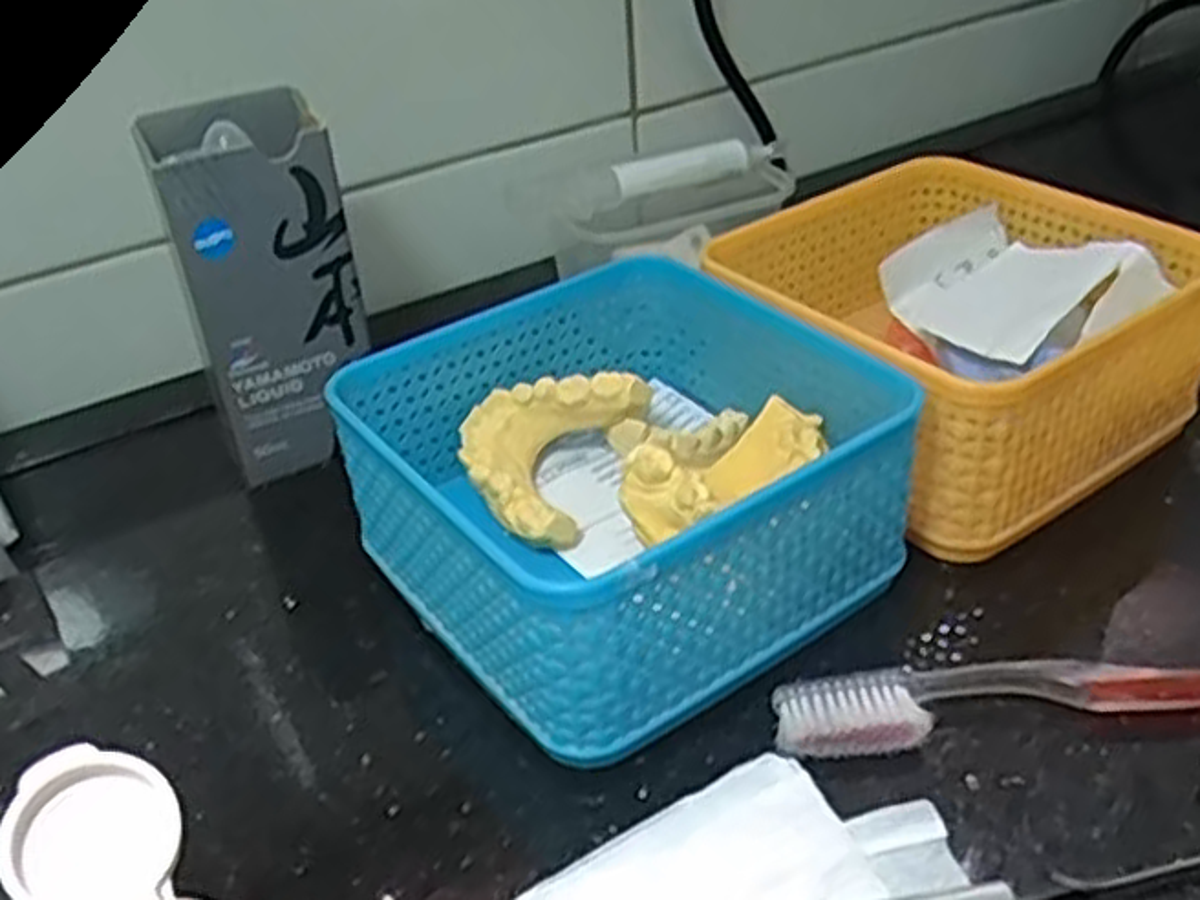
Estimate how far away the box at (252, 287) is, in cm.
39.9
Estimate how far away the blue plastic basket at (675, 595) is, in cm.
33.4
